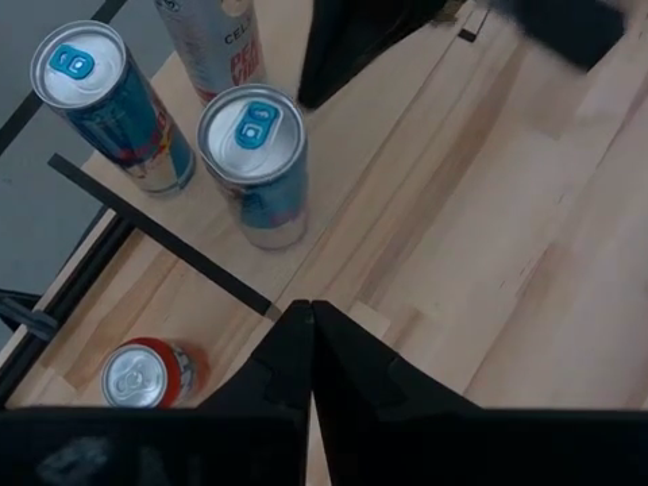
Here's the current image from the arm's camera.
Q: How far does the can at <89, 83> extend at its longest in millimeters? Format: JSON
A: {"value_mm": 130}
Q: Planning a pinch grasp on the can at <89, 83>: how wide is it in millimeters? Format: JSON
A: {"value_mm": 47}
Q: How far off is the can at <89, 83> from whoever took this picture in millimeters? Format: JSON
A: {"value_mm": 222}
